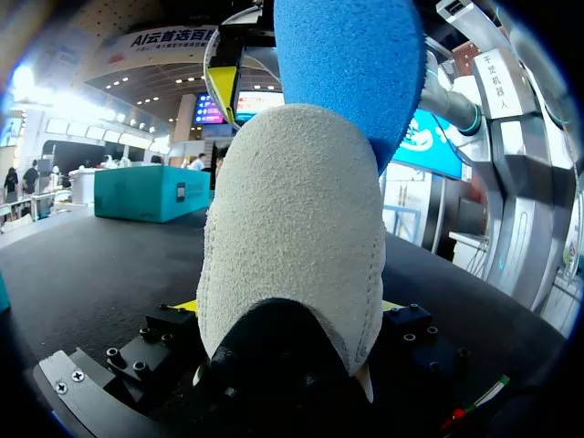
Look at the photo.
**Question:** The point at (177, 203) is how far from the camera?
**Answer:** 46.5 centimetres

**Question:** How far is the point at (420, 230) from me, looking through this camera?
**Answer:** 188.7 centimetres

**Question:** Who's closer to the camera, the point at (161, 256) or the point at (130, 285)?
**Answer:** The point at (130, 285)

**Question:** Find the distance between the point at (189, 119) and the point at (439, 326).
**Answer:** 772.6 centimetres

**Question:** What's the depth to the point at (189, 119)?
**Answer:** 560.4 centimetres

